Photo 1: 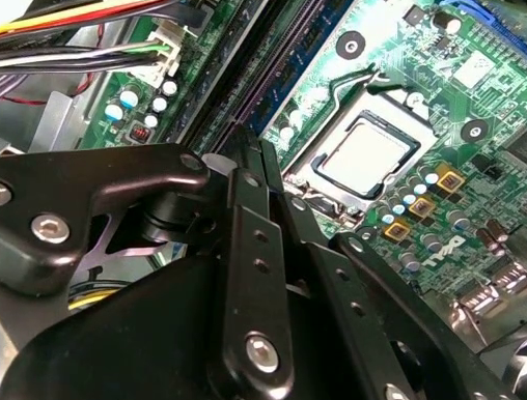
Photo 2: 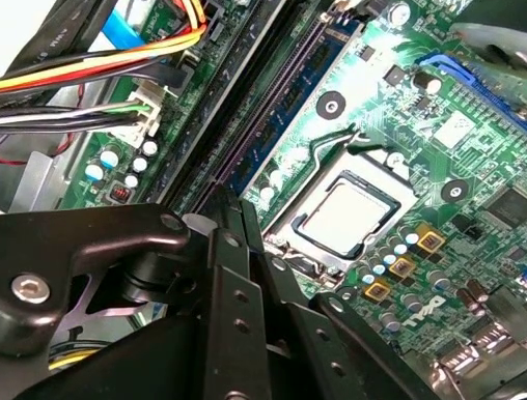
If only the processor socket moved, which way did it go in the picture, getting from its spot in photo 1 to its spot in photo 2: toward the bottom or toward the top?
toward the bottom

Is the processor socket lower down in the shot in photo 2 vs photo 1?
yes

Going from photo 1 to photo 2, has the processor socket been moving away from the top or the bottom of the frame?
the top

